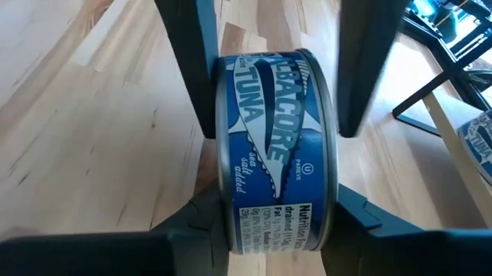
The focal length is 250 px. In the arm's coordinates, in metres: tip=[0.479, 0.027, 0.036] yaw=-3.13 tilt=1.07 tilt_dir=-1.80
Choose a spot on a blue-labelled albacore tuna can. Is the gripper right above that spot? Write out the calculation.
Blue-labelled albacore tuna can: at (273, 145)
Spot straight below the gripper: (240, 213)
Gap right in the image ≈ -0.021 m, after correcting for the viewing angle (in raw pixels, the point is right of the landing spot)
Gap up in the image ≈ -0.011 m, after correcting for the viewing angle (in raw pixels, the point is above the landing spot)
Image right, in the arm's axes = (cos(yaw), sin(yaw)) = (cos(-3.13), sin(-3.13)) = (-1.000, -0.012)
Image up, in the arm's axes = (-sin(yaw), cos(yaw)) = (0.012, -1.000)
Move = gap right * image right + gap up * image up = -0.021 * (-1.000, -0.012) + (-0.011) * (0.012, -1.000) = (0.021, 0.011) m
New position = tip + move = (0.479, 0.027) + (0.021, 0.011) = (0.500, 0.038) m
Distance to move = sqrt(0.021^2 + 0.011^2) = 0.024 m
Lined up (within 0.02 m)? 0.024 >= 0.02, so no
